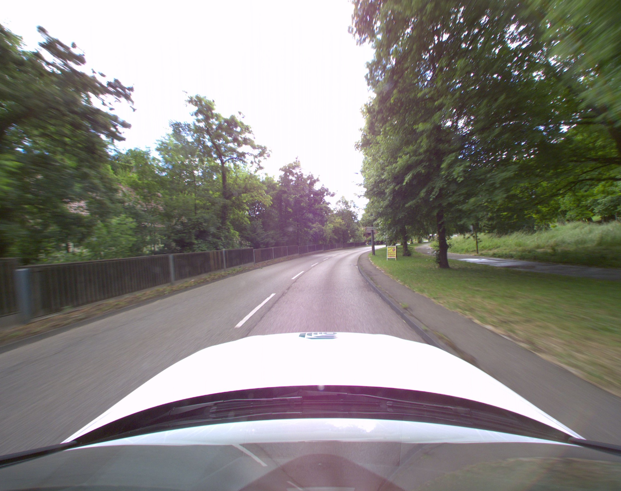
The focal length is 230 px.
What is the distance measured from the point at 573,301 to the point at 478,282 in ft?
8.45

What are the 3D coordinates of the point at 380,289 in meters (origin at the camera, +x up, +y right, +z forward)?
(-1.42, 2.09, 7.36)

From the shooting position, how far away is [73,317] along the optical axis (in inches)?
187

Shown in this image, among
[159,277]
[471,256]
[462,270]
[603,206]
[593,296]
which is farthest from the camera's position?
[603,206]

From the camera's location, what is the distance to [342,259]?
23164 millimetres

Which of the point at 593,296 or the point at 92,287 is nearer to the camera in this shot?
the point at 593,296

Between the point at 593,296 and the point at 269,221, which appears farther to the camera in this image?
the point at 269,221

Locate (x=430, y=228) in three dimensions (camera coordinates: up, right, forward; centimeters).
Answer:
(96, 740, 1482)

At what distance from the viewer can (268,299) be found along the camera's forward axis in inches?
259

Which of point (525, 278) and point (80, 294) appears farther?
point (525, 278)

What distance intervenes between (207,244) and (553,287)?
44.8 ft

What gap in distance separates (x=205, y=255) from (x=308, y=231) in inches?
991

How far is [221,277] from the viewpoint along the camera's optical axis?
1086cm

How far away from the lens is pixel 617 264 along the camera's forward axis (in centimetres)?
954

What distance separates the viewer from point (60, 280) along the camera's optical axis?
4863 mm

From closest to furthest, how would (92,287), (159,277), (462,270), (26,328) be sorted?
1. (26,328)
2. (92,287)
3. (159,277)
4. (462,270)

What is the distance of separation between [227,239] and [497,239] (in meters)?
25.3

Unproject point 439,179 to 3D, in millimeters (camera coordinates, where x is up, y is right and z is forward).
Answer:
(2313, 4547, 8442)

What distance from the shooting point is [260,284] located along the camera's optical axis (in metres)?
9.13

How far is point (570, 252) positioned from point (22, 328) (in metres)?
22.3

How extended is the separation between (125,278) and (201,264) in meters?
3.77

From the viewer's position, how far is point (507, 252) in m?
16.0

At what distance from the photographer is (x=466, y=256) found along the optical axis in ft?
61.7
